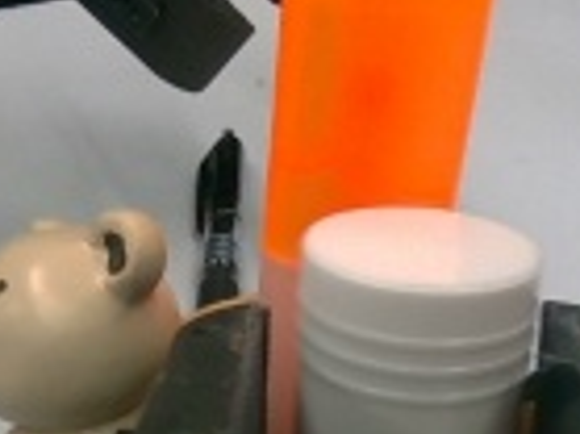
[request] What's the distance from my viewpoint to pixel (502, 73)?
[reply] 39.0 centimeters
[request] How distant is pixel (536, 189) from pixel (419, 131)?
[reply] 21.3 centimeters
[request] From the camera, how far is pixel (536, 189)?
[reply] 30.8 centimeters
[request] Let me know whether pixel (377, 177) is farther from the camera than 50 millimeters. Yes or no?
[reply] yes
